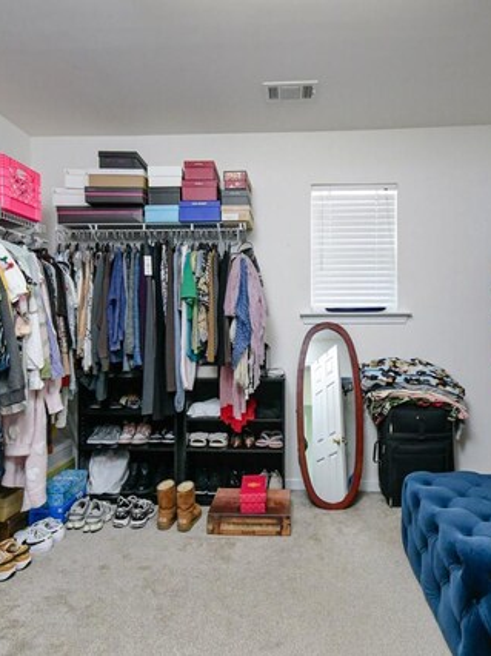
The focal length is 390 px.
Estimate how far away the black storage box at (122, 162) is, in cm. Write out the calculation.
Edges: (97, 160), (146, 162)
Real size parallel to the image plane ≈ 29.8 cm
Size in pixels = √((146 − 97)² + (162 − 160)²) = 49 px
Distance = focal length × real size ÷ size in pixels = 390 × 29.8 ÷ 49 = 237.2 cm
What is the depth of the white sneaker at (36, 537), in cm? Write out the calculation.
Edges: (13, 537), (53, 537)
Real size parallel to the image plane ≈ 20.5 cm
Size in pixels = 53 − 13 = 40 px
Distance = focal length × real size ÷ size in pixels = 390 × 20.5 ÷ 40 = 199.9 cm
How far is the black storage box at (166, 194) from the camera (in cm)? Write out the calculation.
Edges: (147, 196), (180, 196)
Real size parallel to the image plane ≈ 20.3 cm
Size in pixels = 180 − 147 = 33 px
Distance = focal length × real size ÷ size in pixels = 390 × 20.3 ÷ 33 = 239.9 cm
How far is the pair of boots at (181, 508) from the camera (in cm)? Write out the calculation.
Edges: (183, 481), (182, 532)
Real size parallel to the image plane ≈ 28.6 cm
Size in pixels = √((183 − 182)² + (532 − 481)²) = 51 px
Distance = focal length × real size ÷ size in pixels = 390 × 28.6 ÷ 51 = 218.7 cm
